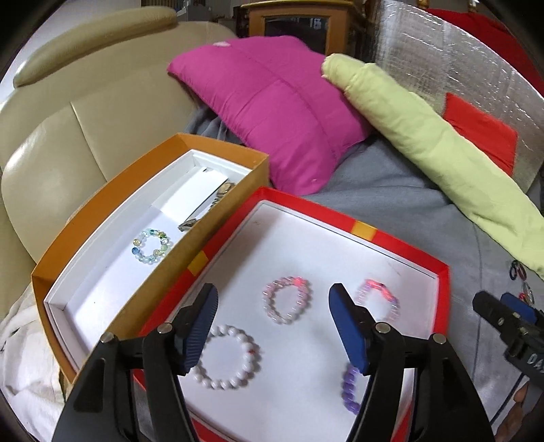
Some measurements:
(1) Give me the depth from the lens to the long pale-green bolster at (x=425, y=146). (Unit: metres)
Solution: Roughly 0.277 m
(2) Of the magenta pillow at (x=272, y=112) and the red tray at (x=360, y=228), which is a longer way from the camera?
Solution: The magenta pillow
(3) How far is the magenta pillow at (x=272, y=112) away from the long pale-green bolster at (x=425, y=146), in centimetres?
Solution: Roughly 27.7 cm
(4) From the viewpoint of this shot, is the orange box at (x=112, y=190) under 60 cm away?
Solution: Yes
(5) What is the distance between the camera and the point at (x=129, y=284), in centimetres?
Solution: Roughly 21.0 cm
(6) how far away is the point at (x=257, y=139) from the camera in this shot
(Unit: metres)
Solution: Roughly 0.291 m
